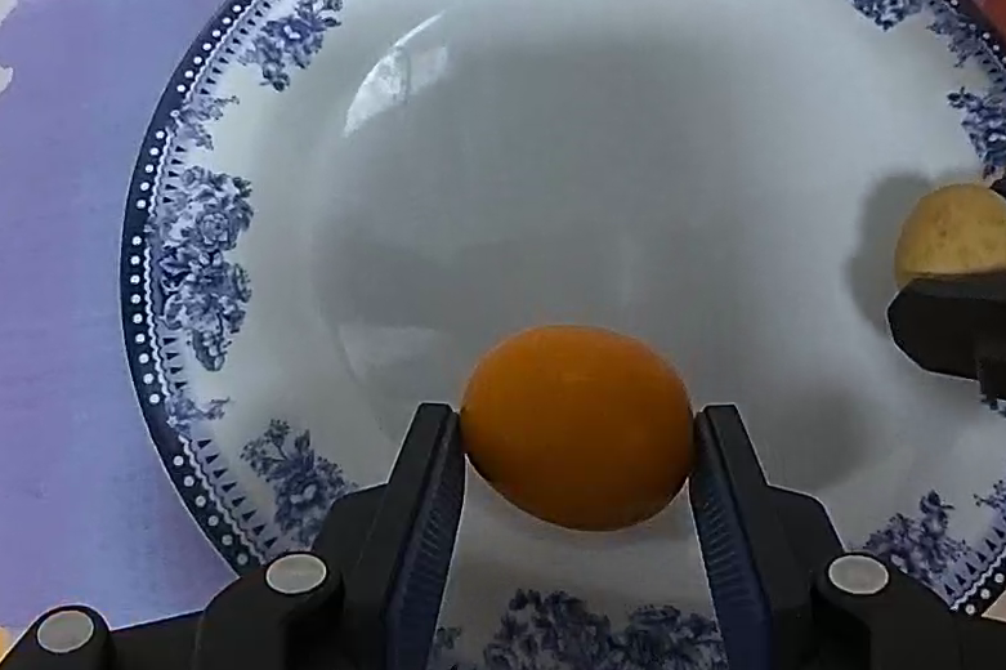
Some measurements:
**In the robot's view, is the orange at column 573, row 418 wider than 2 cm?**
Yes

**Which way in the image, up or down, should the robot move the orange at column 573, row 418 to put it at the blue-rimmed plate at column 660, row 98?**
Up

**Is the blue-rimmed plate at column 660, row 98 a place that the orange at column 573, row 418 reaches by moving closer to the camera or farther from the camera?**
Farther

